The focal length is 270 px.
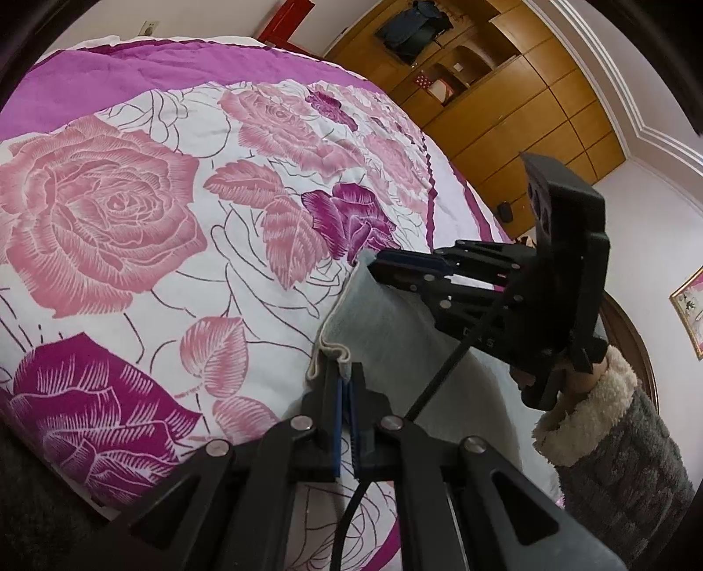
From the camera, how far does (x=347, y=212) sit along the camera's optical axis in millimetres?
201

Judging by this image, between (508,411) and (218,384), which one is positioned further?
(508,411)

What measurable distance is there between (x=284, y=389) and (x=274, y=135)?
0.609 feet

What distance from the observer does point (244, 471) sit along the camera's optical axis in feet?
0.20

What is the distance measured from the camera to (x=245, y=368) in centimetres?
9.8

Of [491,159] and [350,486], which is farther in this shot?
[491,159]

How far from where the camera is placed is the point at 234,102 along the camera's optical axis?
0.17 m

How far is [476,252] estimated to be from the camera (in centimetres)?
19.7

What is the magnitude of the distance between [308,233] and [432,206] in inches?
11.71

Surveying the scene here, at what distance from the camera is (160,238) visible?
9.4cm

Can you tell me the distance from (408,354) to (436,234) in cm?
23.0

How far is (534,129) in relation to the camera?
5.646 feet

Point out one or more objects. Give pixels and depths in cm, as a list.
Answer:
- rose-print cover (131, 219): 8.6 cm
- wooden wardrobe (527, 110): 162.1 cm

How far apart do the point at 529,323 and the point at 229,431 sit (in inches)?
6.22

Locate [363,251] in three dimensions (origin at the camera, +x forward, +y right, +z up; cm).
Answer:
(19.1, 1.7, 3.4)

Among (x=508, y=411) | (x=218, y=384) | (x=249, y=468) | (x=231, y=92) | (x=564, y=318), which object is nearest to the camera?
(x=249, y=468)

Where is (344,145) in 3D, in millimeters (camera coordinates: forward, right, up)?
(274, 6, 178)

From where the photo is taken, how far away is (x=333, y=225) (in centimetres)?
18.0
